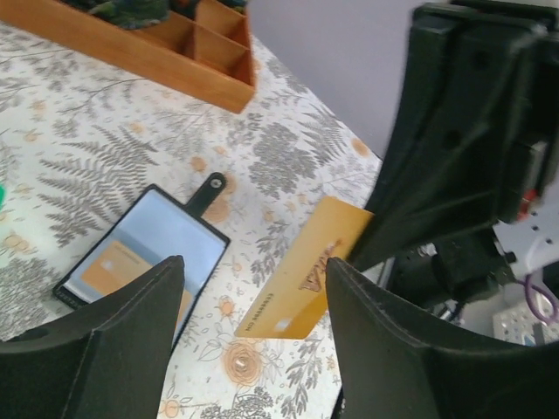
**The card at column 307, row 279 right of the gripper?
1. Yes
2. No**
1. Yes

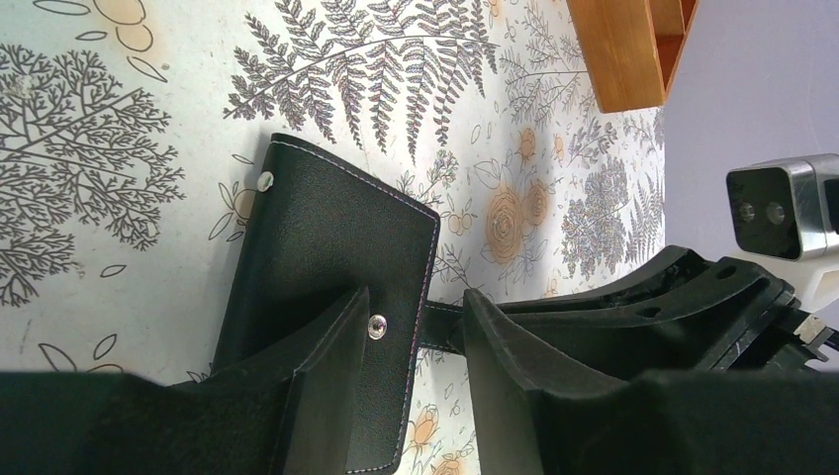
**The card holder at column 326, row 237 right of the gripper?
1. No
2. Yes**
1. No

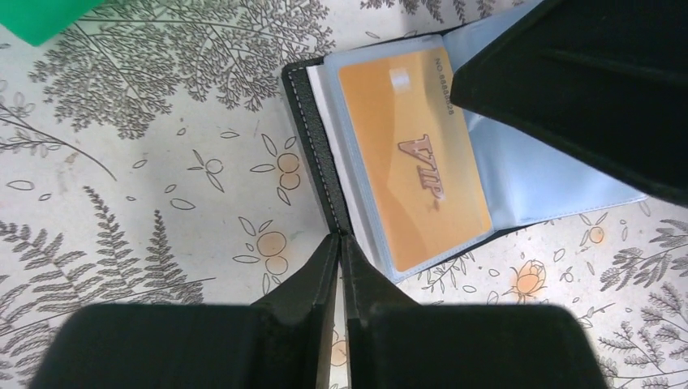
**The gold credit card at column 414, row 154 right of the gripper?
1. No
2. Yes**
2. Yes

